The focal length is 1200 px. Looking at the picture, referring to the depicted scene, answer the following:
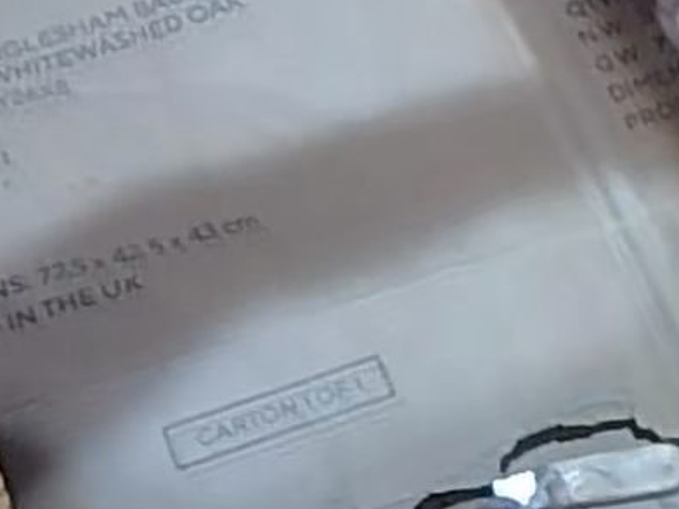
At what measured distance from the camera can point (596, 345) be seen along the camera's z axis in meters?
0.59

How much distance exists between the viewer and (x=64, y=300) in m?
0.58

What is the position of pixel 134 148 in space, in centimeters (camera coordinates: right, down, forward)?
(-10.7, -5.5, 63.2)

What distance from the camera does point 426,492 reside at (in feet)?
1.80

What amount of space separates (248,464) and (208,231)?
4.95 inches

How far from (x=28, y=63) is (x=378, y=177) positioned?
0.654ft

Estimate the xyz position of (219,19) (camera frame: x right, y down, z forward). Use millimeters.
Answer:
(-66, -128, 670)

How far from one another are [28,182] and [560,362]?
0.28 m

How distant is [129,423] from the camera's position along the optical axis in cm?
54.9

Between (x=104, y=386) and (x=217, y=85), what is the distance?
0.19 meters

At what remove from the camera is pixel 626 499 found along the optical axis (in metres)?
0.57

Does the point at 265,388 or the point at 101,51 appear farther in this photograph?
the point at 101,51

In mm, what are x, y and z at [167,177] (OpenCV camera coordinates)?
(-89, -39, 622)

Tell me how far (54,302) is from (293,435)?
13.4cm

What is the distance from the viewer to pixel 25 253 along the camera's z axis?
23.27 inches

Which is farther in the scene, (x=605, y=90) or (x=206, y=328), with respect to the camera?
(x=605, y=90)

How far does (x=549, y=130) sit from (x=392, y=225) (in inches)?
4.02

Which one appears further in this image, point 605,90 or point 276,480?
point 605,90

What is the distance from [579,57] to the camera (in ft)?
2.16

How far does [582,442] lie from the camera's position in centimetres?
58.1

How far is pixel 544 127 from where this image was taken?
2.091 ft
